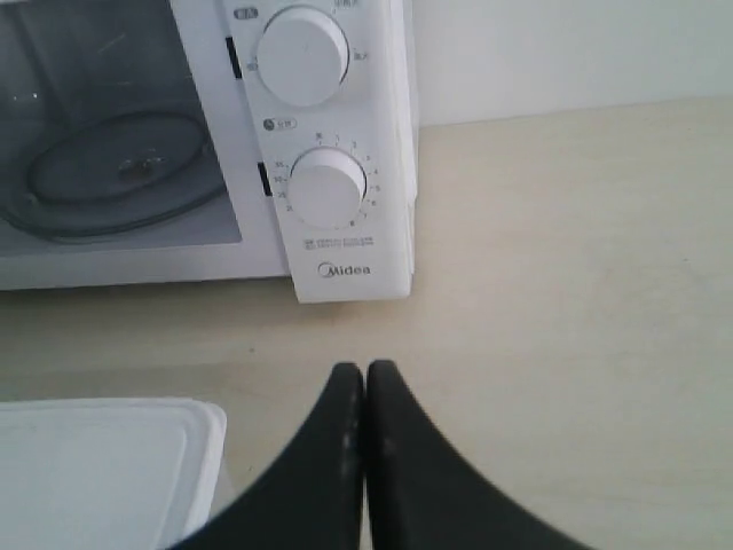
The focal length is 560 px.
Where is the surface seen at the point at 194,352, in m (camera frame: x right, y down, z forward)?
(-0.122, 0.073, 0.406)

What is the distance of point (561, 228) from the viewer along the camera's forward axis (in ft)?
1.548

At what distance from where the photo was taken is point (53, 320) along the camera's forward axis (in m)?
0.459

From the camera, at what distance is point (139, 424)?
0.845ft

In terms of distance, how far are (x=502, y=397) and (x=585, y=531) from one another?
8.6cm

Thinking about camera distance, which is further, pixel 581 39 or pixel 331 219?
pixel 581 39

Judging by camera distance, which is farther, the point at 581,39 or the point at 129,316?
the point at 581,39

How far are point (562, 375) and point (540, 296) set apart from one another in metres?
0.075

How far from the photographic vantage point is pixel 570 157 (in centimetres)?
57.2

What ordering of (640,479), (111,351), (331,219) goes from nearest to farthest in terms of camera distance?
(640,479) → (331,219) → (111,351)

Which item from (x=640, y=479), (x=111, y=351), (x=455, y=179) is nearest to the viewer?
(x=640, y=479)

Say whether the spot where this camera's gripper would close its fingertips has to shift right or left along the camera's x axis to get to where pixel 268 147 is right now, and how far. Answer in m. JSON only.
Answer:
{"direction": "left", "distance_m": 0.055}

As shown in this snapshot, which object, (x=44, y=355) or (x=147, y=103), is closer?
(x=44, y=355)

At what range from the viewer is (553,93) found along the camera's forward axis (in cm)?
64.0

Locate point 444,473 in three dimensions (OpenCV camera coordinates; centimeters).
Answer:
(1.1, 3.0, 7.6)

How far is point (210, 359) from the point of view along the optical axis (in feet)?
1.309

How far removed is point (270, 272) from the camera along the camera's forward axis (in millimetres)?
426

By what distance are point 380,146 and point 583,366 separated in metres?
0.183

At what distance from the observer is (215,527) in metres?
0.063

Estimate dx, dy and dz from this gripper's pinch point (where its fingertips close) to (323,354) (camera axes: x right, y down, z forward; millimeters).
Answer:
(-28, 40, 267)

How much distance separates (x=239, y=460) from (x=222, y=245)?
0.523 feet

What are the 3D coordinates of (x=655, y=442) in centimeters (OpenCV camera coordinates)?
(15.4, 10.2, 30.1)

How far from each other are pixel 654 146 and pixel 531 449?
1.278 feet

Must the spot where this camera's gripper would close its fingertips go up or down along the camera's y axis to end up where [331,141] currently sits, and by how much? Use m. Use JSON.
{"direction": "up", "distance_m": 0.094}

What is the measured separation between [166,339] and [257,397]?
101 millimetres

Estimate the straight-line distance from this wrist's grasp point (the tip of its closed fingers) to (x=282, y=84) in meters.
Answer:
0.213

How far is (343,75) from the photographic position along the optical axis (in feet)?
0.962
